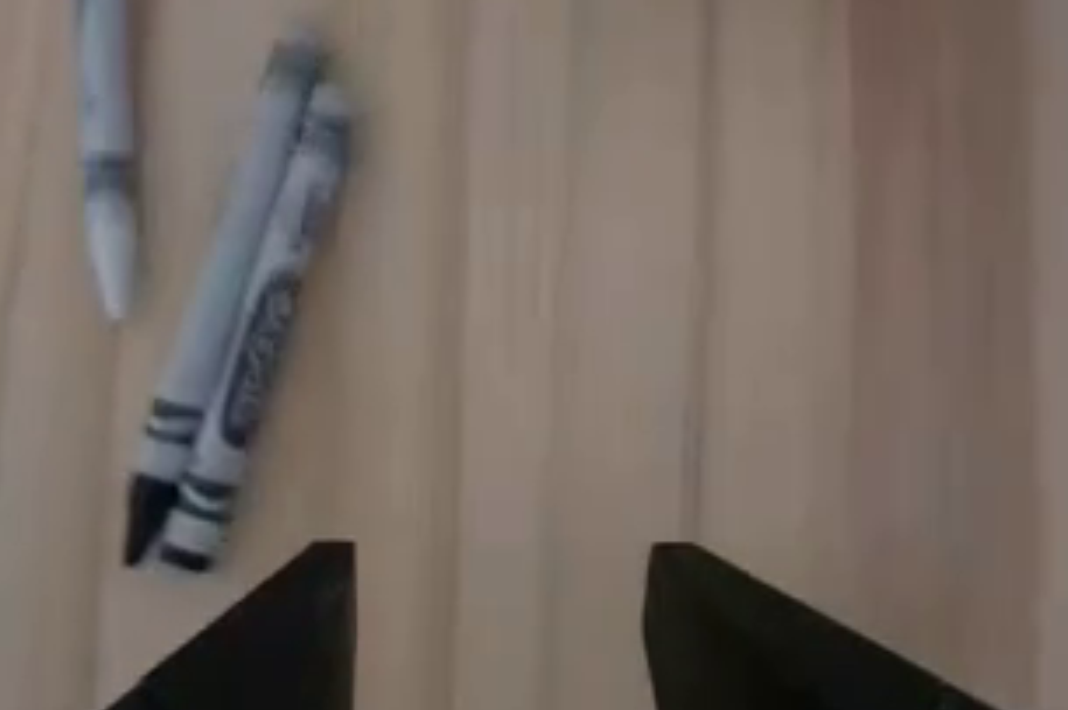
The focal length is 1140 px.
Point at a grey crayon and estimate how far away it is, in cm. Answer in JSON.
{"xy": [299, 218], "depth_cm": 17.8}
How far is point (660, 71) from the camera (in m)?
0.181
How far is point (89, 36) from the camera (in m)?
0.189
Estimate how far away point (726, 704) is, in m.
0.086
